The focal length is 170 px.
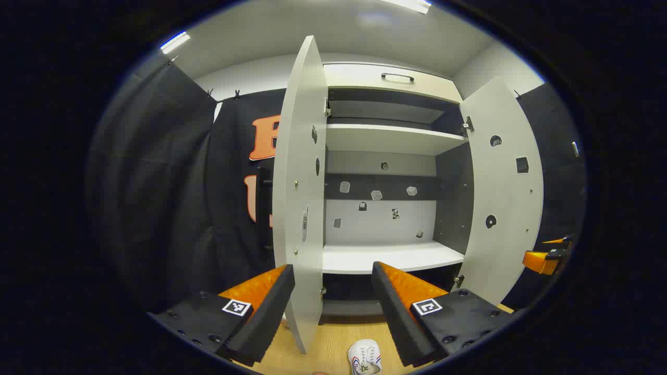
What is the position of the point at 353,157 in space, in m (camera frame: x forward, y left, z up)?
(0.676, -0.083, 0.151)

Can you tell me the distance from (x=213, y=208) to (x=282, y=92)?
0.974 metres

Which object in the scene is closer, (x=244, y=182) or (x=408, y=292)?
(x=408, y=292)

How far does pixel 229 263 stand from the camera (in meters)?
0.813

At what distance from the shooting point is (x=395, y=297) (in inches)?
3.14

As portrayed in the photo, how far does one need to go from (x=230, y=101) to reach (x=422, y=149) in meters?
1.287

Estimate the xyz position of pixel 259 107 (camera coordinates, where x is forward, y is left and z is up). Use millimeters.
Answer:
(899, 491, 616)

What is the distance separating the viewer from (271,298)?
8.4 centimetres

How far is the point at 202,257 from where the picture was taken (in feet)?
2.170

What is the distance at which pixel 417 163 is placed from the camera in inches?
26.69

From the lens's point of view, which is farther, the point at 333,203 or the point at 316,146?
the point at 333,203

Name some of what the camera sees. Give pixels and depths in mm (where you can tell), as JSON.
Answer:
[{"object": "white shoe", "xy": [365, 359]}, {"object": "shoe cabinet", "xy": [390, 140], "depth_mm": 534}]

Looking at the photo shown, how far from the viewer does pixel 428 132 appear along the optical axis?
44.1cm

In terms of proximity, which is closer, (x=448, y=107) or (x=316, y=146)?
(x=316, y=146)

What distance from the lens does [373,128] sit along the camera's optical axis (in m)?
0.455

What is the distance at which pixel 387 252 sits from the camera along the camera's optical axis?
545mm

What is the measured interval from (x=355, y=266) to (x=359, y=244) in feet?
0.726

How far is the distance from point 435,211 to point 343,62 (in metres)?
0.812
